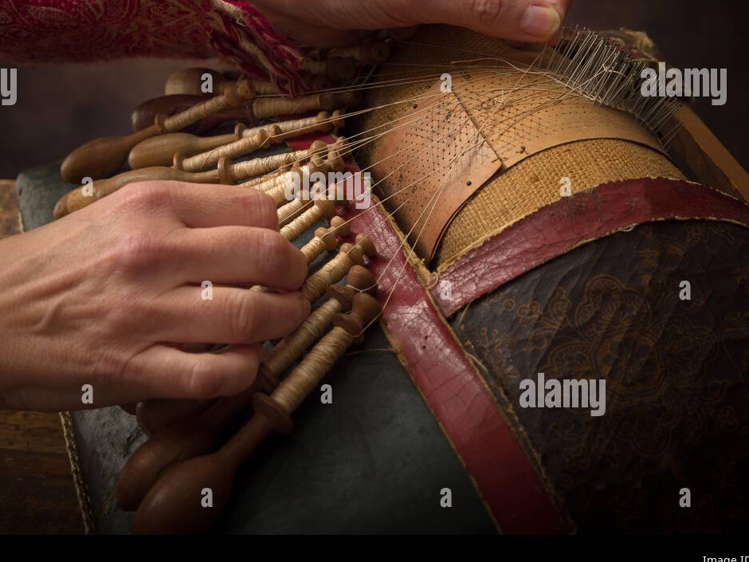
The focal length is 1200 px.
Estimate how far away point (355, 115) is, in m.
0.438
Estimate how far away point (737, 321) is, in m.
0.351
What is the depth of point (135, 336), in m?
0.344
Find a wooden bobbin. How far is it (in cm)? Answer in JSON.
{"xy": [182, 175], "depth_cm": 44.2}
